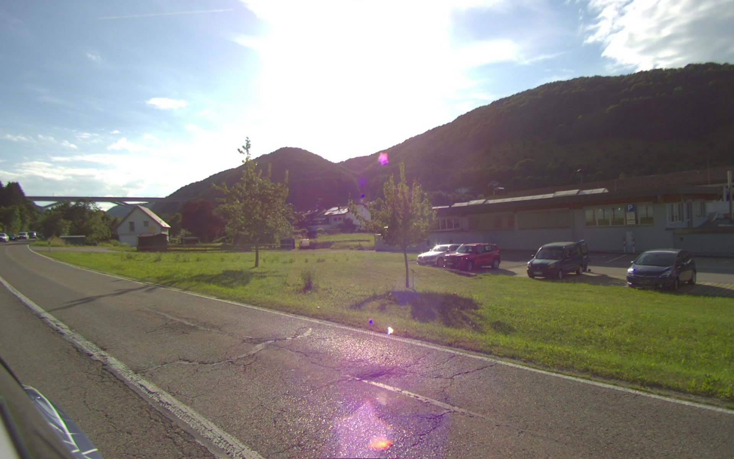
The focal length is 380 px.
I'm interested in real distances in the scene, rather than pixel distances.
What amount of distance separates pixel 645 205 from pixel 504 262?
446 inches

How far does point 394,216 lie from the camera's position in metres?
14.1

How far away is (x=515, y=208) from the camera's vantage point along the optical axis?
37615mm

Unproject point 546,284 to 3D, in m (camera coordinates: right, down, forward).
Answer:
(8.61, 2.53, 17.69)

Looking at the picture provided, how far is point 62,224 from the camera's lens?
6036 centimetres

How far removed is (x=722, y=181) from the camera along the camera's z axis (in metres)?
38.2

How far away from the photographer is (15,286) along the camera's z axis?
11648mm

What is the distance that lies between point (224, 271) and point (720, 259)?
30.0m

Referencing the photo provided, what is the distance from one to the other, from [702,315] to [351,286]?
9.36 m

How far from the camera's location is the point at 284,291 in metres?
11.5

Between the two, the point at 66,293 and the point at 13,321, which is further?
the point at 66,293

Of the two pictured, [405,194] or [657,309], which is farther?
[405,194]

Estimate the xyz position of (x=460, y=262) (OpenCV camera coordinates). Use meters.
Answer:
(6.12, 2.09, 23.56)

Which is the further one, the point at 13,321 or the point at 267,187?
the point at 267,187

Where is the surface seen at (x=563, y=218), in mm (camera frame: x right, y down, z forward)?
(17986, -861, 33943)

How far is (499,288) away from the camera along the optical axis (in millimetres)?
16520

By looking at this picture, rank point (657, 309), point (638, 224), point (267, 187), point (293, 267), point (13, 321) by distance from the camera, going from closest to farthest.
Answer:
point (13, 321), point (657, 309), point (267, 187), point (293, 267), point (638, 224)

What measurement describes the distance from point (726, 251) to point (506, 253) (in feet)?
48.6

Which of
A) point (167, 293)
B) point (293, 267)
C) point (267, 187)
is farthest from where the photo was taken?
point (293, 267)

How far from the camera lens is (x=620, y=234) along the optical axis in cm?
3037

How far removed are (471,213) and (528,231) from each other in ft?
22.3

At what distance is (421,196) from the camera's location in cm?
1465

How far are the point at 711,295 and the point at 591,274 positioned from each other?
7.20 m
